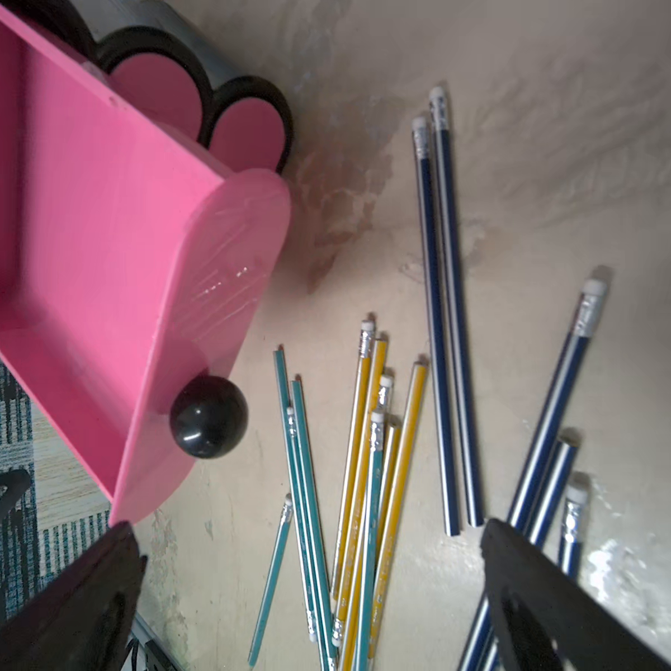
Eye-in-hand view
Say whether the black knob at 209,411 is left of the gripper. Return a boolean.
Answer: true
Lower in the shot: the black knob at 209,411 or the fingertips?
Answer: the fingertips
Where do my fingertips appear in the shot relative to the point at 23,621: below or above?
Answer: above
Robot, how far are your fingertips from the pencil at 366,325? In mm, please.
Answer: approx. 135 mm
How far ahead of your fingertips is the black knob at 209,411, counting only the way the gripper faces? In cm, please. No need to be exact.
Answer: approx. 5 cm
